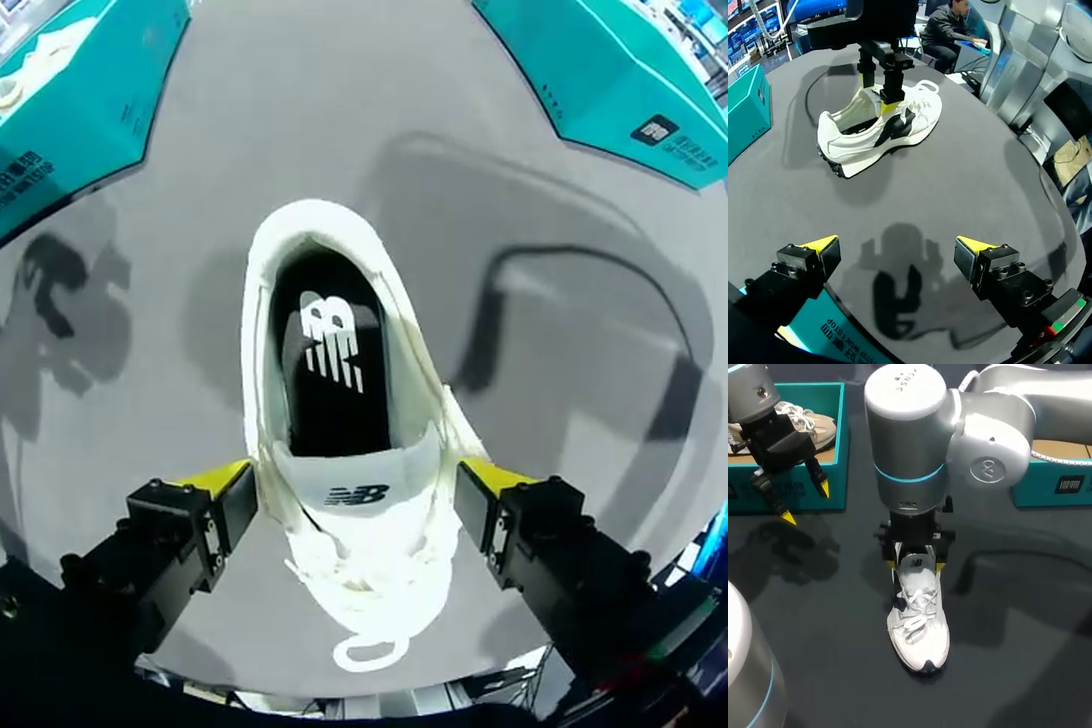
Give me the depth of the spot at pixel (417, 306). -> I'd estimate 22.0cm.
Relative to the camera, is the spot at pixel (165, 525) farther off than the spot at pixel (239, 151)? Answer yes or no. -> no
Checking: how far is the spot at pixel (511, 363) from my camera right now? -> That's 22.6cm.
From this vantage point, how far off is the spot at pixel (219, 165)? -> Estimated at 20.6cm.
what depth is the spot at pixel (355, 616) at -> The camera is 16.5cm from the spot at pixel (355, 616).
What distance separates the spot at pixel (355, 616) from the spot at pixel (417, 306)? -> Approximately 21.9cm.
